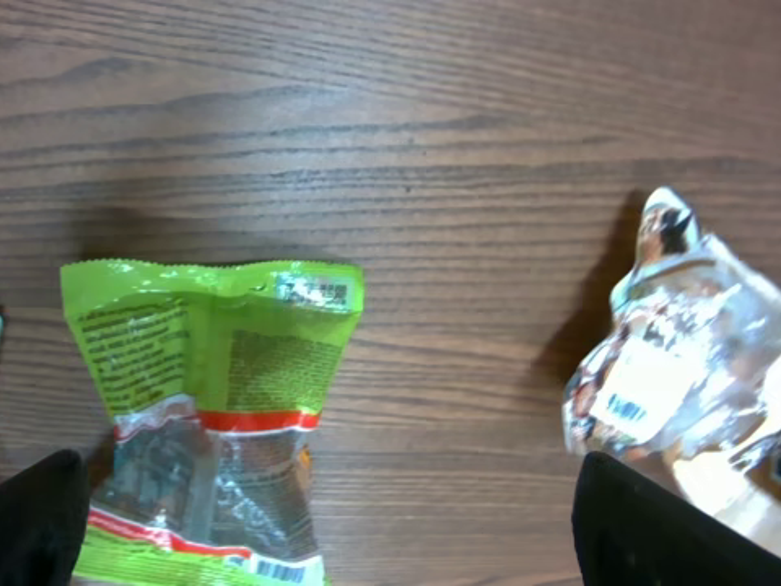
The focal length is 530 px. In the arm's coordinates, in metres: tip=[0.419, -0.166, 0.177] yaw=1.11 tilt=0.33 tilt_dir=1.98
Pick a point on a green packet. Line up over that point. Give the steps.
Green packet: pixel (212, 342)
Where the gripper would land: (247, 292)
Error right in the image ≈ -0.017 m
Error up in the image ≈ -0.020 m
Image right, in the arm's axes = (cos(yaw), sin(yaw)) = (cos(1.11), sin(1.11)) = (0.445, 0.896)
Image up, in the arm's axes = (-sin(yaw), cos(yaw)) = (-0.896, 0.445)
Move = error right * image right + error up * image up = -0.017 * (0.445, 0.896) + (-0.020) * (-0.896, 0.445) = (0.010, -0.024) m
Target = tip + move = (0.419, -0.166) + (0.010, -0.024) = (0.429, -0.190) m
Length of the move = sqrt(0.010^2 + (-0.024)^2) = 0.026 m
Lined up before moving (within 0.02 m)? 0.026 >= 0.02, so no
